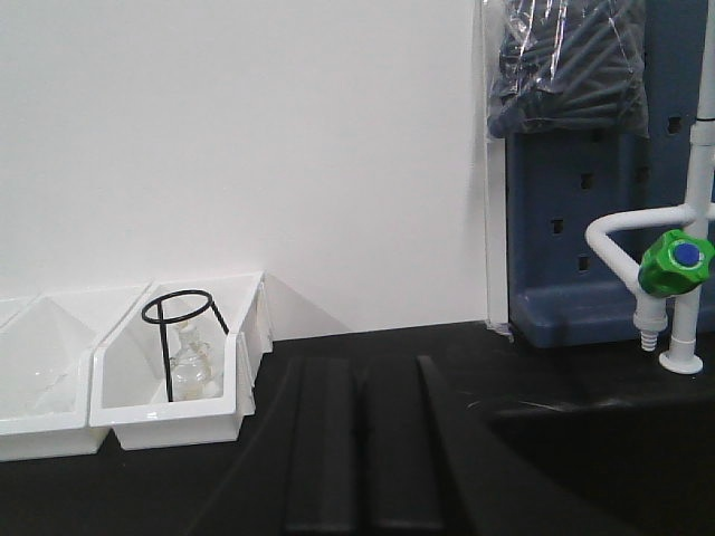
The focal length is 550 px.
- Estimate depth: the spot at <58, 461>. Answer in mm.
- It's roughly 611 mm from the lens.
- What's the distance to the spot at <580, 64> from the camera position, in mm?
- 594 mm.
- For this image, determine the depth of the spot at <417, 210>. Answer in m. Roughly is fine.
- Around 0.74 m.
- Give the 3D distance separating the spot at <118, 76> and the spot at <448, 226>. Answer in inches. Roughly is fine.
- approx 18 in
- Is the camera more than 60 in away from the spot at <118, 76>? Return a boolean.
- False
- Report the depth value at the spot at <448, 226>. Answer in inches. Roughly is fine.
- 29 in, roughly.
